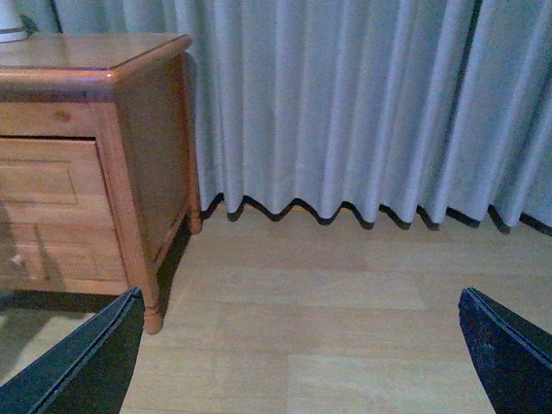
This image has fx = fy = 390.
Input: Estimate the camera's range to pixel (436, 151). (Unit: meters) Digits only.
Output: 1.004
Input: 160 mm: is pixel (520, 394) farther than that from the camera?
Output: Nope.
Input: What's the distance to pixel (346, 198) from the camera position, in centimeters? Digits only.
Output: 109.5
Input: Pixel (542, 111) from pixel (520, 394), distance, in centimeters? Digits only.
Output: 102.6
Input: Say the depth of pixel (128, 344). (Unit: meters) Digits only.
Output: 0.089
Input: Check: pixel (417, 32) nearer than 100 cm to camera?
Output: Yep.
